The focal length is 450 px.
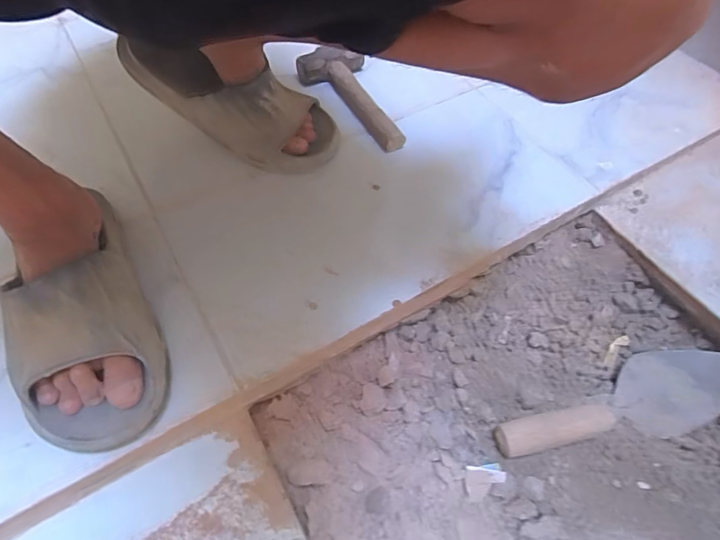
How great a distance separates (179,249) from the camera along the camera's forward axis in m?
0.512

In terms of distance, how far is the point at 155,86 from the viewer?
55.3 centimetres

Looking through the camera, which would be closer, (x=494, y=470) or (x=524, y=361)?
(x=494, y=470)

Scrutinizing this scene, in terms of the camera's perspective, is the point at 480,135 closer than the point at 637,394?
No

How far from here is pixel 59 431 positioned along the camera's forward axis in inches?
14.55

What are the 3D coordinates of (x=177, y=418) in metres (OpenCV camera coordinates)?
(-0.171, 0.139, 0.410)

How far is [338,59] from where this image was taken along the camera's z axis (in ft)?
2.190

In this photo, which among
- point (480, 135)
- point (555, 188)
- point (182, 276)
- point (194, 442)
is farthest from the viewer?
point (480, 135)

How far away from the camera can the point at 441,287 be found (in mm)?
510

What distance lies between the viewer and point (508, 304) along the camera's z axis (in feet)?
1.806

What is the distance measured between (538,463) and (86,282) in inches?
18.34

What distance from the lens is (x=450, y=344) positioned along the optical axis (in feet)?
1.670

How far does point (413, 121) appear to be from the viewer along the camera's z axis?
2.163 feet

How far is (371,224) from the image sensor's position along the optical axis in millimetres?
557

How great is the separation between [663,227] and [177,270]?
0.607 metres

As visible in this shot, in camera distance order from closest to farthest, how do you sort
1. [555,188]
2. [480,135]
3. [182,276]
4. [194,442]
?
[194,442], [182,276], [555,188], [480,135]

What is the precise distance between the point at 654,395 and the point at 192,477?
0.477m

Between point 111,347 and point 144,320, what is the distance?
0.049 m

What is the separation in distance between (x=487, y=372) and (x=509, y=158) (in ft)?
0.967

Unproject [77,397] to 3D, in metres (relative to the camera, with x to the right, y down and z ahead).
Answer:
(-0.251, 0.113, 0.389)

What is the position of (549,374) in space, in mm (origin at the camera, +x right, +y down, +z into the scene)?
(213, 117, 507)

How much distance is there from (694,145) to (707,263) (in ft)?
0.747

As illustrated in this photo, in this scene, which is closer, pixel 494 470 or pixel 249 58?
pixel 494 470
